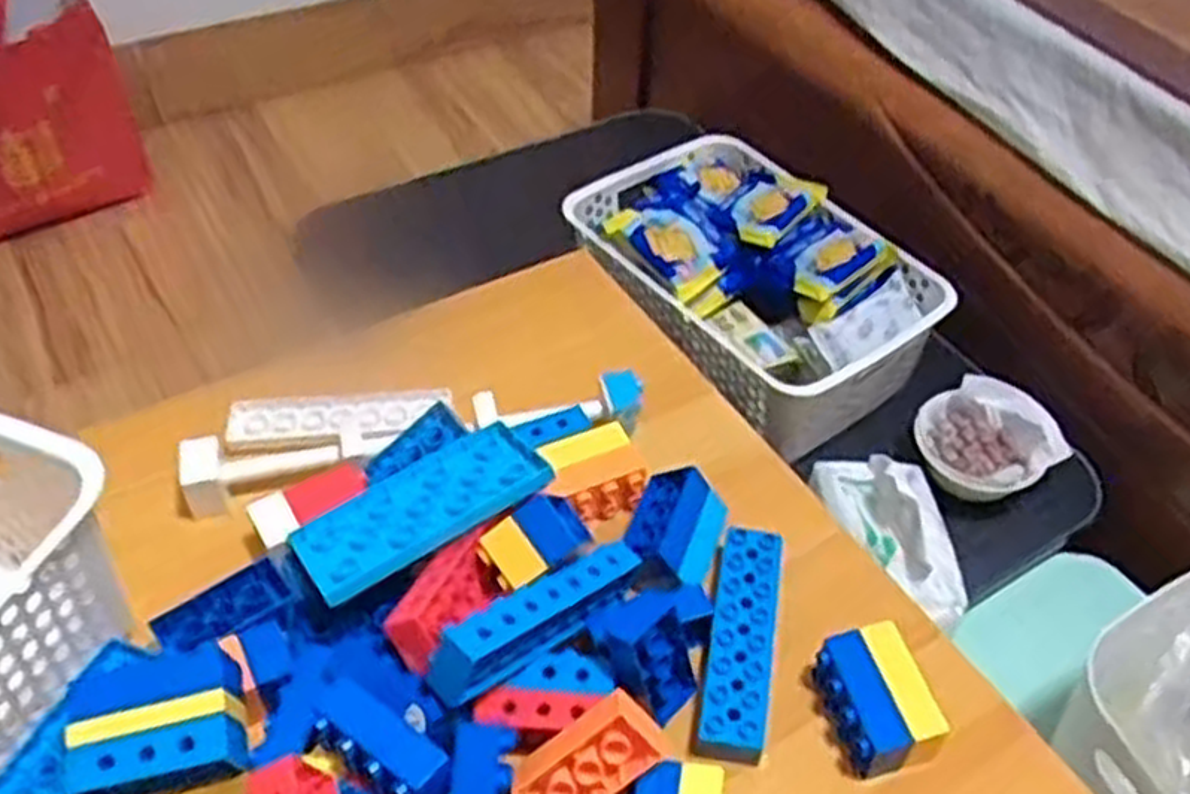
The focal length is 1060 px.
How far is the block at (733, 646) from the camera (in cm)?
55.3
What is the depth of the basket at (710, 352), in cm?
94.5
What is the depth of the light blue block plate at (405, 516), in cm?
55.3
